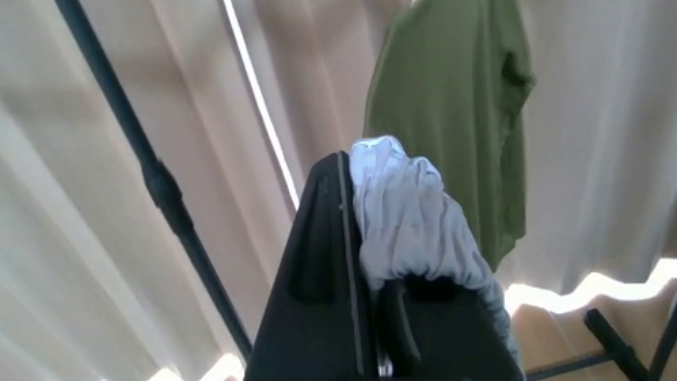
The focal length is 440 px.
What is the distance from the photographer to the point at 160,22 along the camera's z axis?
570mm

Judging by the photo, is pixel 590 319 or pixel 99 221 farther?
pixel 590 319

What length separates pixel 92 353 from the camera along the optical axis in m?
0.958

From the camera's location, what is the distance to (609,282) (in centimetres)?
101.2

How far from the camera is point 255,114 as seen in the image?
2.186 ft

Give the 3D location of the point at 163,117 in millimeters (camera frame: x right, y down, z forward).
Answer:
(-267, -112, 662)

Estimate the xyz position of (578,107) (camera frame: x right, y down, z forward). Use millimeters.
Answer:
(396, -137, 743)

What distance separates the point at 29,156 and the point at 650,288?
1.300 m

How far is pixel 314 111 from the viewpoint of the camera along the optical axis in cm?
68.5

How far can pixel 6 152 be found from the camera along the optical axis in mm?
649

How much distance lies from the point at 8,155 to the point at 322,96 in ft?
1.602

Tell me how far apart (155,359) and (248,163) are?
0.579 m

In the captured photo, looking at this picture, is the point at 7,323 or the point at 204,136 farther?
the point at 7,323

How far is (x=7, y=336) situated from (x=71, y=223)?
366 millimetres

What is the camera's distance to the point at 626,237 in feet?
3.049

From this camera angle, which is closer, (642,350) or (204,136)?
(204,136)

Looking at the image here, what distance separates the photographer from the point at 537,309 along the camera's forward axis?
1.059m

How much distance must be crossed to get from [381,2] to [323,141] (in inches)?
9.03

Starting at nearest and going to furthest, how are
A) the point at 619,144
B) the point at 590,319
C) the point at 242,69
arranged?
the point at 242,69 → the point at 619,144 → the point at 590,319

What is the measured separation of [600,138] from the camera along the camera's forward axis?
783 millimetres

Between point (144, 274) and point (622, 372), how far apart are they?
3.338 feet

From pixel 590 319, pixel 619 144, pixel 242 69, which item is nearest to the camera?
pixel 242 69

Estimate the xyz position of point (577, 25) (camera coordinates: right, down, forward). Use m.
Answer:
(0.353, -0.245, 0.662)
